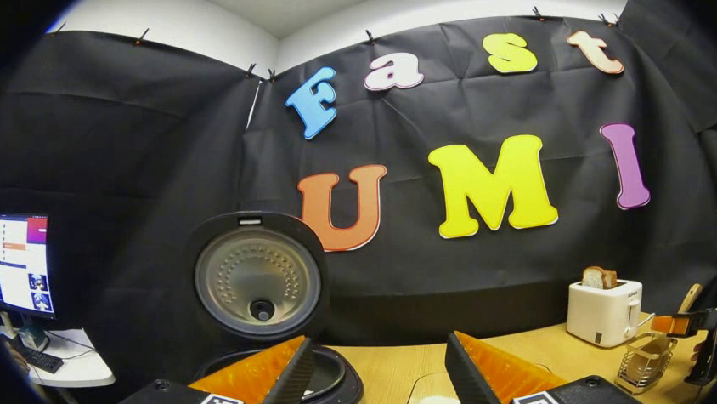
[INFO] nearer the camera, the spot at pixel (434, 339) or the spot at pixel (428, 80): spot at pixel (434, 339)
[INFO] the spot at pixel (428, 80) distance from the spot at pixel (434, 339) (centimeters): 95.4
[INFO] range to the spot at pixel (219, 230) (centimeters): 34.1
